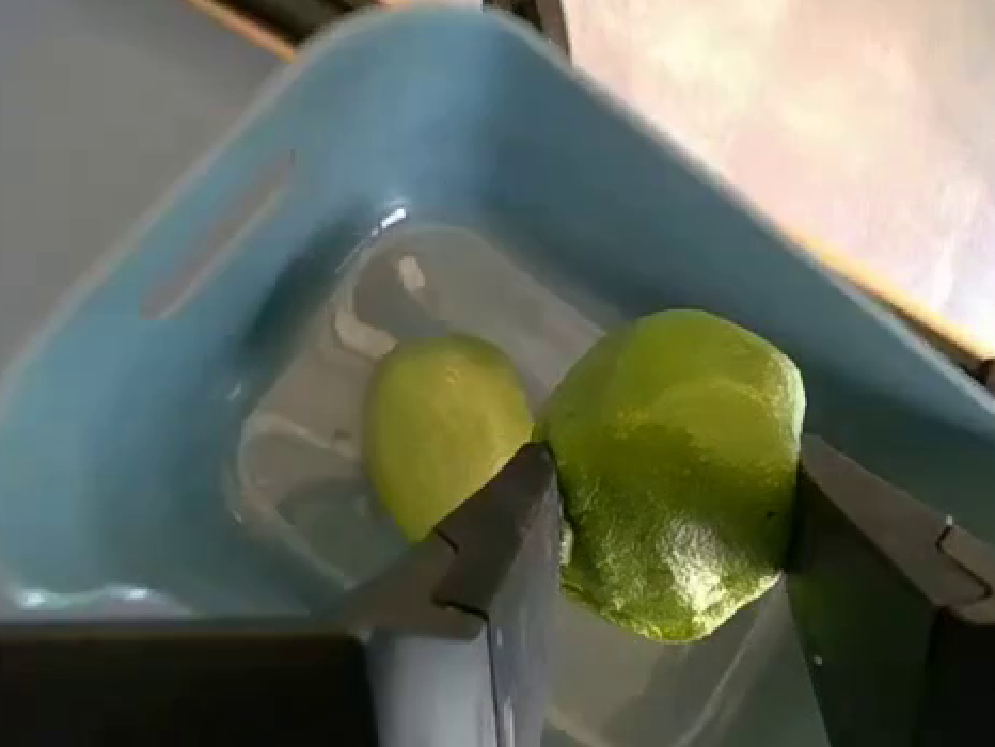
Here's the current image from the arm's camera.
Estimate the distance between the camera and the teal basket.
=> About 20.6 centimeters.
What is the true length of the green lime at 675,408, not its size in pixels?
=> About 4.9 centimeters.
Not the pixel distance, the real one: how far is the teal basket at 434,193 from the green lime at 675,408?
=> About 13.9 centimeters.
